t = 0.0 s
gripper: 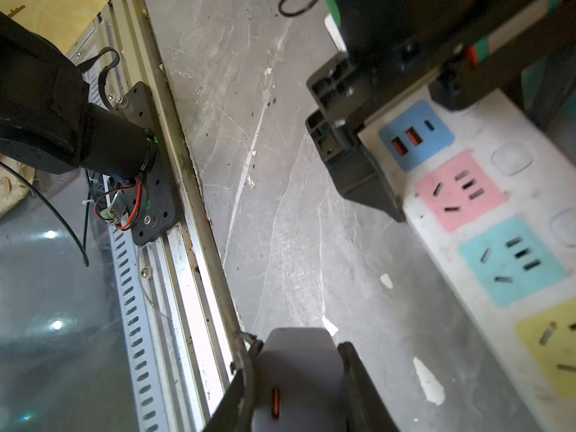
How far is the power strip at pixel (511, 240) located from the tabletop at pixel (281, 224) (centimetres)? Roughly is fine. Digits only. 16
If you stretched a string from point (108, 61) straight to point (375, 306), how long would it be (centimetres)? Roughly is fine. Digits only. 50
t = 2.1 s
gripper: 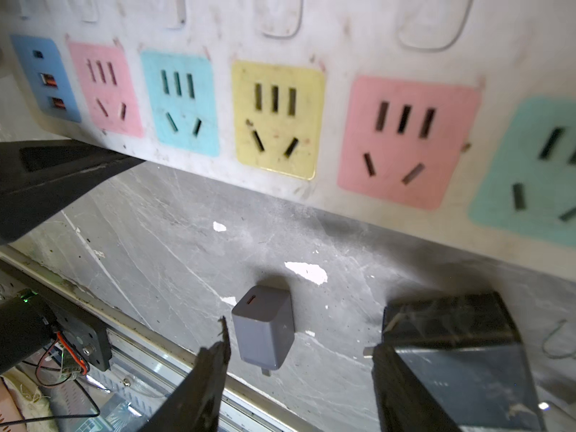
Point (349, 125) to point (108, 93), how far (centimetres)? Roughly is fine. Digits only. 10
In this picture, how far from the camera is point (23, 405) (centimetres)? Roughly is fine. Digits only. 52
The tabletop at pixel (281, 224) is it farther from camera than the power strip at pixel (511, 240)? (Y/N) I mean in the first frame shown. Y
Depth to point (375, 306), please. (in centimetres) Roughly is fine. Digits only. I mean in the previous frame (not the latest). 17
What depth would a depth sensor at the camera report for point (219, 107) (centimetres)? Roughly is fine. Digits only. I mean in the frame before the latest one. 28
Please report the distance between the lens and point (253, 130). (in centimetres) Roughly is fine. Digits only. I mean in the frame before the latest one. 25
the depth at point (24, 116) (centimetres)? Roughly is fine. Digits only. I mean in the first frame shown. 18
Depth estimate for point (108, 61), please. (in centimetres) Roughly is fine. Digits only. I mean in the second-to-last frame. 39
